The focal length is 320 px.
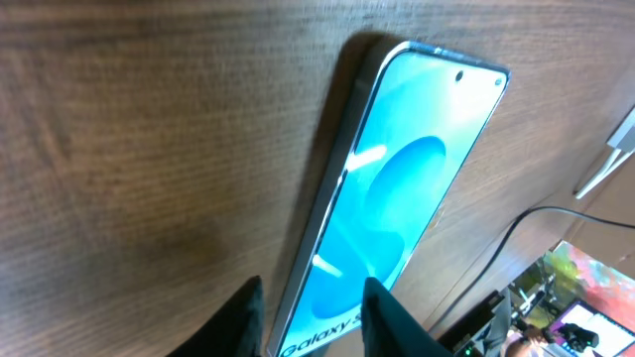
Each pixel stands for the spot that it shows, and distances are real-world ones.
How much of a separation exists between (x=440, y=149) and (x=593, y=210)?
884 millimetres

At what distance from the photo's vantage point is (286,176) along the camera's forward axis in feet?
0.30

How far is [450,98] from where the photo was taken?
10.2 cm

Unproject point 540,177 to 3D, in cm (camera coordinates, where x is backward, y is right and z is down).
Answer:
(-27.8, 19.4, -0.2)

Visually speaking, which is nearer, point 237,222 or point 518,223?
point 237,222

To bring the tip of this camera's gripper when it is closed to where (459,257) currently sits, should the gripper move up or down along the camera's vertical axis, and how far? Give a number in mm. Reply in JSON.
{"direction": "down", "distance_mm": 31}

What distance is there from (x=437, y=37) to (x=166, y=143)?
0.08 meters

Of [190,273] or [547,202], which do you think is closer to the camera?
[190,273]

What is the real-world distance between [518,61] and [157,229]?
0.15 metres

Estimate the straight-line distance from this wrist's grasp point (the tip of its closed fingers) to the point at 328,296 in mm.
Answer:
40

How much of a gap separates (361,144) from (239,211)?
38mm

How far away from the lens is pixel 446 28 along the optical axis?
0.313 feet

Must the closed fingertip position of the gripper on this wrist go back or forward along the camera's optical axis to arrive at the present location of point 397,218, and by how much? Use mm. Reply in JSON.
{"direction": "forward", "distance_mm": 33}

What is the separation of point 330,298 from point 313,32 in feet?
0.34

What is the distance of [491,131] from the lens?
6.22 inches

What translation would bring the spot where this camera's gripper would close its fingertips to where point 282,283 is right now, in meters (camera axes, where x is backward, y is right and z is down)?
(-0.026, -0.013, 0.005)

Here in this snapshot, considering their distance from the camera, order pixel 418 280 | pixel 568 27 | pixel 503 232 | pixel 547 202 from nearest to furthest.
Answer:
1. pixel 568 27
2. pixel 418 280
3. pixel 503 232
4. pixel 547 202

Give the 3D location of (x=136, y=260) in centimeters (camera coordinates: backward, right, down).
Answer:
(-7.6, -4.3, 1.9)

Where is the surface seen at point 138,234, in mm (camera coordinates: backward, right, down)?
(-73, -41, 12)

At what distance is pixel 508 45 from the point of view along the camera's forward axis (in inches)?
4.81

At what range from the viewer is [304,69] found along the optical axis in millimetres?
74

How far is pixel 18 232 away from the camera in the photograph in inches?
2.26

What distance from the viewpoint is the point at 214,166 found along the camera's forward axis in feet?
0.24

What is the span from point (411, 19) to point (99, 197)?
85 millimetres

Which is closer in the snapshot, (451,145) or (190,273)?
(190,273)

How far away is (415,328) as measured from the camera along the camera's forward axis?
6.4 cm

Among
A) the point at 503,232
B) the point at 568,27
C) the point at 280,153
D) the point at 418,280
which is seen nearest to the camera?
the point at 280,153
